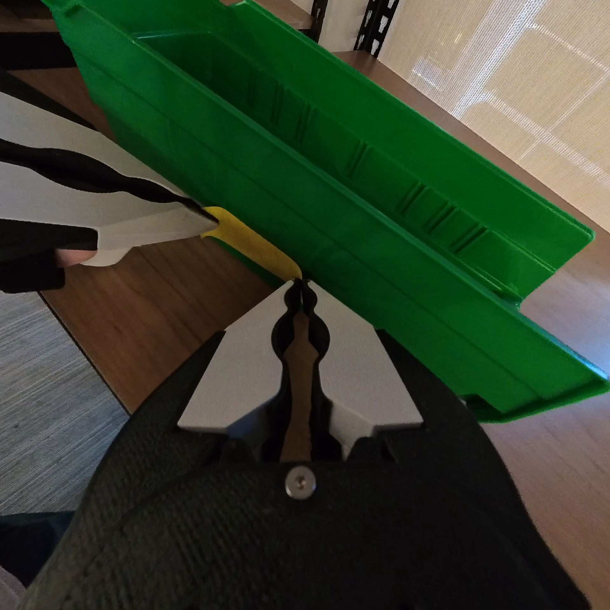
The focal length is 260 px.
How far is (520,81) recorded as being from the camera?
14.80 inches

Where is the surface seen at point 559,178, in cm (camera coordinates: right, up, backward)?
(40.0, 19.9, -40.3)

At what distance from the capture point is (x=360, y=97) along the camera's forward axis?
0.160 meters

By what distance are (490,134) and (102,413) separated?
1.513m

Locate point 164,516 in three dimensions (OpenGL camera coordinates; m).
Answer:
(-0.025, -0.038, -0.046)

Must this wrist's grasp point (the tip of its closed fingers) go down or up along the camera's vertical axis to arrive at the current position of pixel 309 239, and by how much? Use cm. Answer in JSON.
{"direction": "up", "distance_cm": 1.9}

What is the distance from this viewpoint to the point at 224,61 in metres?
0.184

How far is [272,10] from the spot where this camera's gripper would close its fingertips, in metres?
0.599

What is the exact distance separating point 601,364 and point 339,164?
1.027ft

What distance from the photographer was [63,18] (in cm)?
11.6

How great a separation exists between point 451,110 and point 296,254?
0.509 m

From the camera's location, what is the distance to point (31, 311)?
1172 millimetres

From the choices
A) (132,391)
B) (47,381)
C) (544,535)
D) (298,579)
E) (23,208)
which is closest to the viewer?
(298,579)

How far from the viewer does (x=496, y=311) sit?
0.306 ft

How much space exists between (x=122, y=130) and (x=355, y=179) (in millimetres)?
151

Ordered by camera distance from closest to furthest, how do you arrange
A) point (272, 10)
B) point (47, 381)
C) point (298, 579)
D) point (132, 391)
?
1. point (298, 579)
2. point (132, 391)
3. point (272, 10)
4. point (47, 381)

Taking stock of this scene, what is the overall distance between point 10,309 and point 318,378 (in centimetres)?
170.8

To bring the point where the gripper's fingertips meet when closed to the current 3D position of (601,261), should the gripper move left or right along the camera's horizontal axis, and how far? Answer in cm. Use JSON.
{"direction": "right", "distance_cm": 40.4}

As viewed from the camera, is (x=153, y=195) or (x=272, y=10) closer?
(x=153, y=195)

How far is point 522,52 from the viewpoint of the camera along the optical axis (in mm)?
361

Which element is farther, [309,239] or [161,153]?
[161,153]

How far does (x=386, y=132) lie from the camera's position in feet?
0.535

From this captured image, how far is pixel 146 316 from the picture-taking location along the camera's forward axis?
0.153 meters

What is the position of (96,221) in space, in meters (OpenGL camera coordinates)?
(-0.088, 0.035, -0.108)

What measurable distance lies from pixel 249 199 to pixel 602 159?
20.88 inches

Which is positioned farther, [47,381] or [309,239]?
[47,381]

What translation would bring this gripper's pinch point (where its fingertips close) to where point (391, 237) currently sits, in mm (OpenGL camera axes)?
(35, 13, 55)
